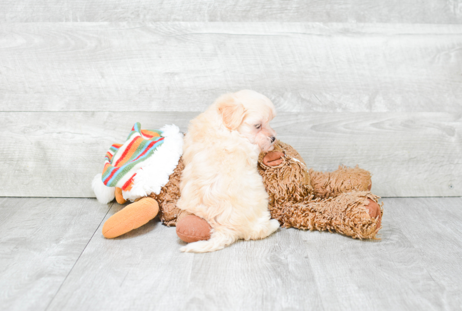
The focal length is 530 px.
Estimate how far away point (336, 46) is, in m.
0.768
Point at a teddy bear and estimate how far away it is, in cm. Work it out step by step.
Location: (276, 168)
Endpoints: (96, 177), (379, 205)
Apparent size = sqrt((379 - 96)^2 + (205 - 177)^2) = 284 px
Actual size: about 36.6 cm
Depth = focal length * actual size / apparent size = 530 * 36.6 / 284 = 68.3 cm
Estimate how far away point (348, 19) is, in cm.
76.6
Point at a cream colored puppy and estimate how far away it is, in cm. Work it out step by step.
Location: (228, 169)
Endpoints: (221, 248), (236, 92)
Apparent size = sqrt((236 - 221)^2 + (248 - 92)^2) = 157 px
Actual size: about 19.0 cm
Depth = focal length * actual size / apparent size = 530 * 19.0 / 157 = 64.1 cm
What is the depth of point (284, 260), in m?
0.628
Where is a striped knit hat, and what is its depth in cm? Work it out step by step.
Location: (141, 162)
Endpoints: (96, 195), (181, 133)
Apparent size = sqrt((181 - 96)^2 + (195 - 133)^2) = 105 px
Actual size: about 13.6 cm
Depth = focal length * actual size / apparent size = 530 * 13.6 / 105 = 68.6 cm
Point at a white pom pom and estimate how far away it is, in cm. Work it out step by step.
Location: (102, 190)
Endpoints: (94, 177), (110, 201)
Apparent size = sqrt((110 - 94)^2 + (201 - 177)^2) = 29 px
Actual size: about 4.1 cm
Depth = focal length * actual size / apparent size = 530 * 4.1 / 29 = 74.9 cm
